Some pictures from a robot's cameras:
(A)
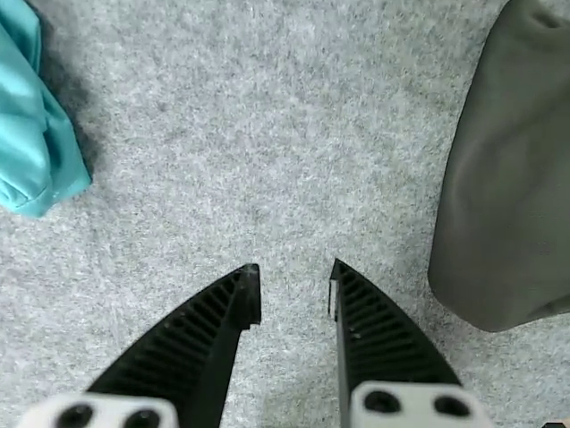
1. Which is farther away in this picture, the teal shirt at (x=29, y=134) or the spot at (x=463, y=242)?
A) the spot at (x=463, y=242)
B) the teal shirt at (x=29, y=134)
A
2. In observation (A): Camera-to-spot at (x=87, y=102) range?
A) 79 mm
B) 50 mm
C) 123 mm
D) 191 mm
D
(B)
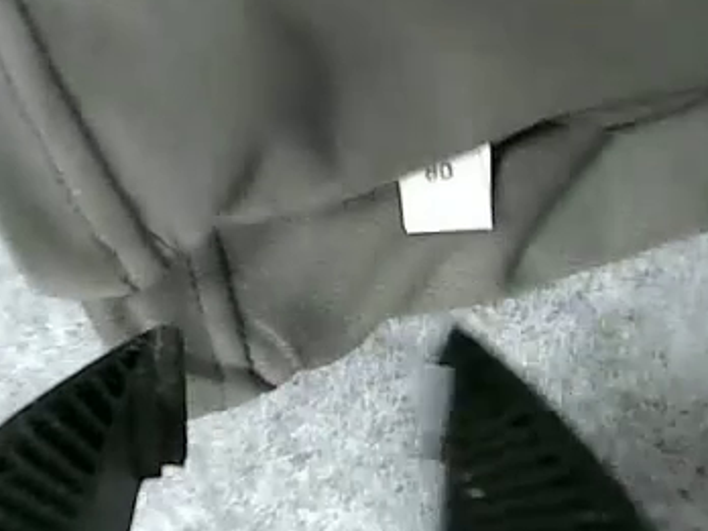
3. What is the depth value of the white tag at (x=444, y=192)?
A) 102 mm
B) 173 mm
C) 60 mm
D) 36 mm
B
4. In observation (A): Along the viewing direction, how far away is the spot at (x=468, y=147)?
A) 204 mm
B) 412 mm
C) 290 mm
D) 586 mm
A
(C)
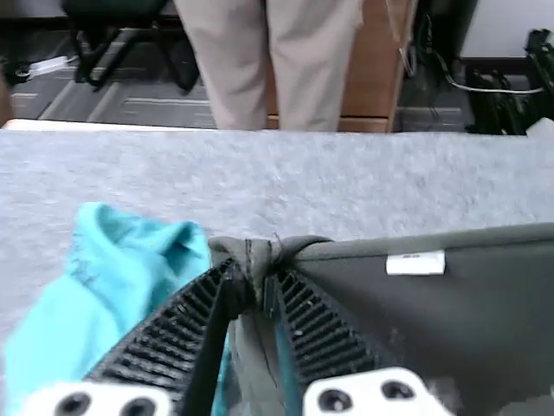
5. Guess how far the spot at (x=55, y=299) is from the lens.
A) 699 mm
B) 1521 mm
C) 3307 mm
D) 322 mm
D
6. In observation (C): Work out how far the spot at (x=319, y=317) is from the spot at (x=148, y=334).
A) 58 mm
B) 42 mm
B
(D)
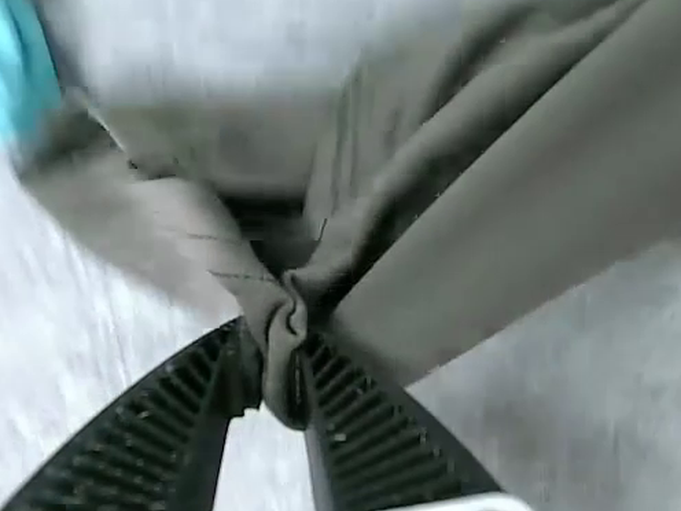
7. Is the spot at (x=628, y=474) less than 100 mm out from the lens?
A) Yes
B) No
B
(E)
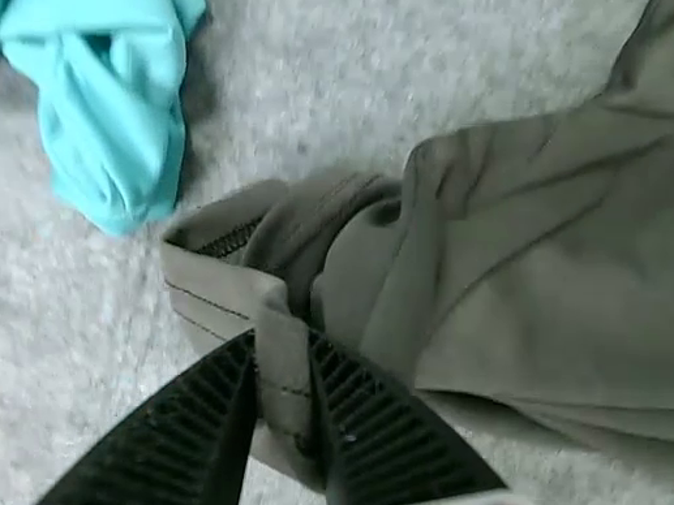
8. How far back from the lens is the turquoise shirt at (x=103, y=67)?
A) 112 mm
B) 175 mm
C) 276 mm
B
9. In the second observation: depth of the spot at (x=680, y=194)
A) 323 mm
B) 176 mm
B
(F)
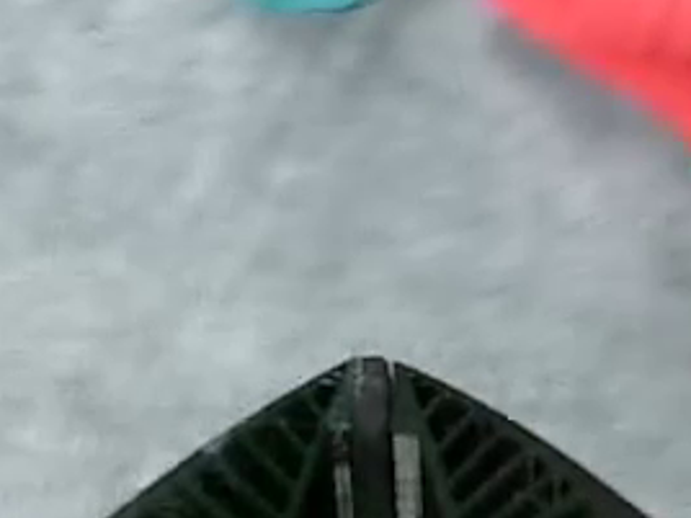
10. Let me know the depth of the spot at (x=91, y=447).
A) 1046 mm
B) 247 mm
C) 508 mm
B
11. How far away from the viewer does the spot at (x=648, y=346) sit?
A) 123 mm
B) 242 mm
B
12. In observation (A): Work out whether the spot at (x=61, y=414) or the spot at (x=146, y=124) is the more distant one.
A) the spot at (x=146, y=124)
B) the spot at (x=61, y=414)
A
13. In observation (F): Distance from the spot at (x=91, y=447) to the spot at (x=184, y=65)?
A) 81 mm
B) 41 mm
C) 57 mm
A
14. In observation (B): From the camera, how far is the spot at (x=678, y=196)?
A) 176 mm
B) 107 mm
A
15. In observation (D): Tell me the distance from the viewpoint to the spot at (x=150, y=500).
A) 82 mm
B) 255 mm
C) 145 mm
A
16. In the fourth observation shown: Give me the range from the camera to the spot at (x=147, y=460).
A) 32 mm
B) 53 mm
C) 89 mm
C
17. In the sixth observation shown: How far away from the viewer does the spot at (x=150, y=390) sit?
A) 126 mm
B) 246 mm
B
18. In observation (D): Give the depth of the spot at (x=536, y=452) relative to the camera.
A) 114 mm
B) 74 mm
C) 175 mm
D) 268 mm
D
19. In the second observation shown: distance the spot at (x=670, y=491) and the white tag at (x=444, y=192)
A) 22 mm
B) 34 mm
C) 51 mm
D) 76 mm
D
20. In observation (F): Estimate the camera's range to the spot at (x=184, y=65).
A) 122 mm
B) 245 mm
B
